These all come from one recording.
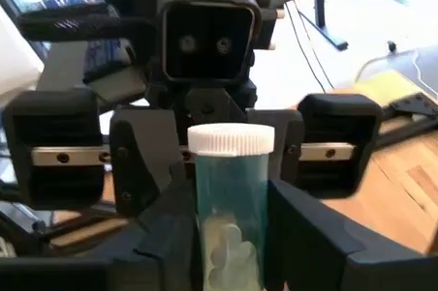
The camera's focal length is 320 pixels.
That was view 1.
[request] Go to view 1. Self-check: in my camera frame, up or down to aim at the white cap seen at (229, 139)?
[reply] up
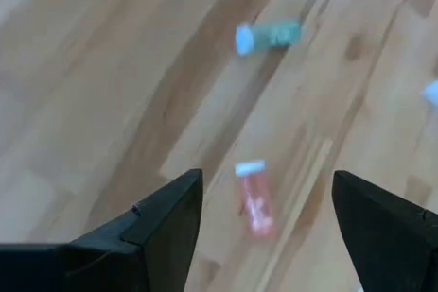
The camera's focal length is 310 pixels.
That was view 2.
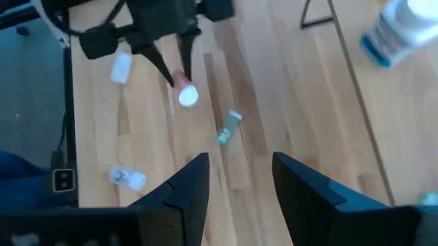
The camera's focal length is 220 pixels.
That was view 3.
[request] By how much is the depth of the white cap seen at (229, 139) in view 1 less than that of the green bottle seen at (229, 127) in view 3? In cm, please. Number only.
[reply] 33.6
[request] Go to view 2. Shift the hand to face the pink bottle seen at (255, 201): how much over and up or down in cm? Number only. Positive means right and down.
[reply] (-0.2, +9.9)
